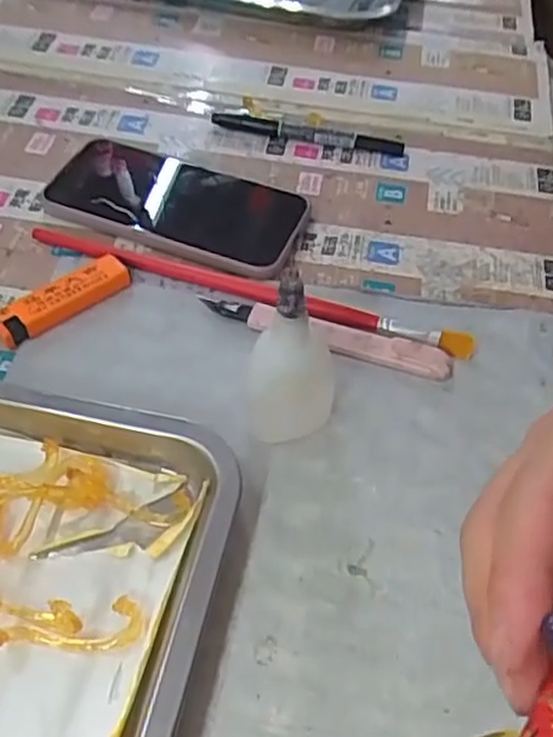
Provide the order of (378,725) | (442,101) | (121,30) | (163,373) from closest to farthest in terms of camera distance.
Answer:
(378,725) → (163,373) → (442,101) → (121,30)

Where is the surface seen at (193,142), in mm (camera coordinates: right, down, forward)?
(-60, -162, 517)

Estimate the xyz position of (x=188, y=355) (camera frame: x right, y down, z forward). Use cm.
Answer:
(-4.8, -0.7, 39.0)

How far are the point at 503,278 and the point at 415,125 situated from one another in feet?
0.551

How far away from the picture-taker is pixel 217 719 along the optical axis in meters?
0.275

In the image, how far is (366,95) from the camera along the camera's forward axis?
0.558m

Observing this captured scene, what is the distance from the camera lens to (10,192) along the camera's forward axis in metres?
0.476

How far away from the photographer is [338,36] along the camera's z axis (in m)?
0.607

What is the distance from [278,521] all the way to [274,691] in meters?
0.075

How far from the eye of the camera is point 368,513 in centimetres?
33.4

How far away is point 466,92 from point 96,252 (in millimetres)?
320

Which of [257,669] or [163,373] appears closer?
[257,669]

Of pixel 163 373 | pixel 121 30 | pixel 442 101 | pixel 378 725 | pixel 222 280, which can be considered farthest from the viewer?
pixel 121 30

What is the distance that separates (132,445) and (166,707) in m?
0.126

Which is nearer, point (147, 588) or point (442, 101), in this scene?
point (147, 588)

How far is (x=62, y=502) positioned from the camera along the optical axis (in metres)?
0.325

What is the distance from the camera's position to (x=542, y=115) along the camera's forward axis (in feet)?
1.810

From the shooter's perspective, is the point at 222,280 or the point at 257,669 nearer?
the point at 257,669

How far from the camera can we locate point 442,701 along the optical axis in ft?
0.928

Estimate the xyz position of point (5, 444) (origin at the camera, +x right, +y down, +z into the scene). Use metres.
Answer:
(-0.133, 0.037, 0.349)

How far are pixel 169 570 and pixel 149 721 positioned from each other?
0.067 meters

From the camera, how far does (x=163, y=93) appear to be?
1.842ft

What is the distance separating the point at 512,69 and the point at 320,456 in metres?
0.409
